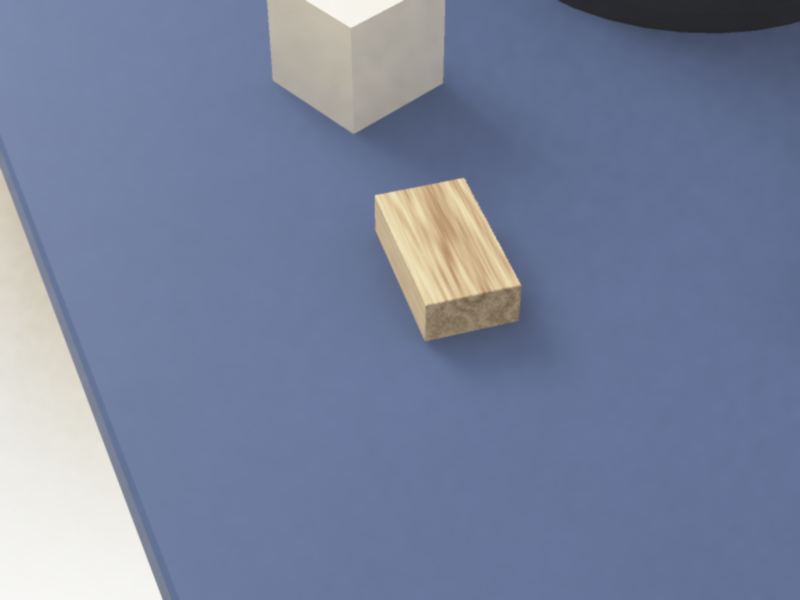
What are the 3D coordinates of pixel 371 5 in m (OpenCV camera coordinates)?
(-0.011, -0.117, 0.593)

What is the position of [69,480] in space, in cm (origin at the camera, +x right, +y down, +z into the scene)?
(-36.3, 19.9, 164.6)

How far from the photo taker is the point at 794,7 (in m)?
0.670

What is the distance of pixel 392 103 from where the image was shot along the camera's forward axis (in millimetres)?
626

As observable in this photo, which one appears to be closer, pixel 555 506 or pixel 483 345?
pixel 555 506

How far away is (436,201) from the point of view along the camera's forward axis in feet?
1.834

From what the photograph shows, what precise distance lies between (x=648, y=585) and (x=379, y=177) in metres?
0.213

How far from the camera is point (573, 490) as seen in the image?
483mm

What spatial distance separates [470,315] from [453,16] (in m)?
0.203

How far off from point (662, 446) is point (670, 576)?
2.06 inches

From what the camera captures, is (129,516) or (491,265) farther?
(129,516)

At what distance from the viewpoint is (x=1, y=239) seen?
193.4cm

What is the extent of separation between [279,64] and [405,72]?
0.055 meters

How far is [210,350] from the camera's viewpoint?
0.528 meters

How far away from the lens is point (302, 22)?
1.987 feet

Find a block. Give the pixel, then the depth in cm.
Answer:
(446, 259), 53.6 cm

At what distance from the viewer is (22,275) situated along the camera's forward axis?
1885 millimetres

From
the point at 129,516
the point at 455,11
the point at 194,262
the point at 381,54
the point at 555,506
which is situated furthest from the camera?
the point at 129,516
